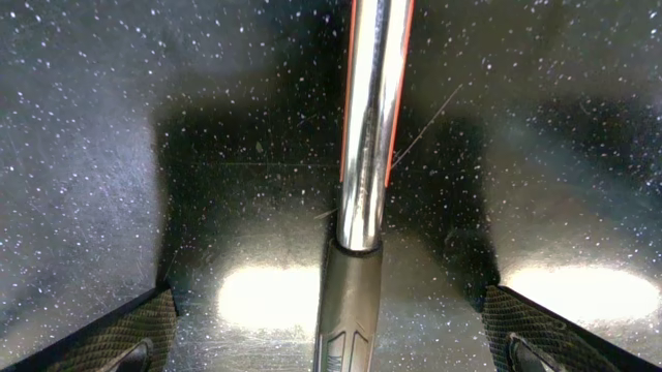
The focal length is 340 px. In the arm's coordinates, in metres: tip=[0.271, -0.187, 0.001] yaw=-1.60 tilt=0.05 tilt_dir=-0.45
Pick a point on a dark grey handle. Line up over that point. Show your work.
Dark grey handle: pixel (347, 311)
Going straight down, the gripper lands at: (330, 293)
Offset right in the image ≈ 0.004 m
Offset up in the image ≈ 0.005 m (measured parallel to the ground, though from here the point appears below the landing spot)
Image right, in the arm's axes = (cos(yaw), sin(yaw)) = (cos(-1.60), sin(-1.60)) = (-0.029, -1.000)
Image up, in the arm's axes = (-sin(yaw), cos(yaw)) = (1.000, -0.029)
Move = offset right × image right + offset up × image up = 0.004 × (-0.029, -1.000) + 0.005 × (1.000, -0.029) = (0.005, -0.004) m
Goal = tip + move = (0.271, -0.187) + (0.005, -0.004) = (0.276, -0.191) m
Length of the move = √(0.005² + (-0.004)²) = 0.006 m
Lined up already (within 0.02 m)? 0.006 < 0.02, so yes
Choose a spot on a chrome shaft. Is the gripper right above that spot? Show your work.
Chrome shaft: pixel (367, 115)
Going straight down, the gripper lands at: (330, 293)
Offset right in the image ≈ 0.006 m
Offset up in the image ≈ 0.054 m
Image right, in the arm's axes = (cos(yaw), sin(yaw)) = (cos(-1.60), sin(-1.60)) = (-0.029, -1.000)
Image up, in the arm's axes = (-sin(yaw), cos(yaw)) = (1.000, -0.029)
Move = offset right × image right + offset up × image up = 0.006 × (-0.029, -1.000) + 0.054 × (1.000, -0.029) = (0.054, -0.008) m
Goal = tip + move = (0.271, -0.187) + (0.054, -0.008) = (0.325, -0.195) m
Length of the move = √(0.054² + (-0.008)²) = 0.055 m
Lined up (within 0.02 m)? 0.055 ≥ 0.02, so no
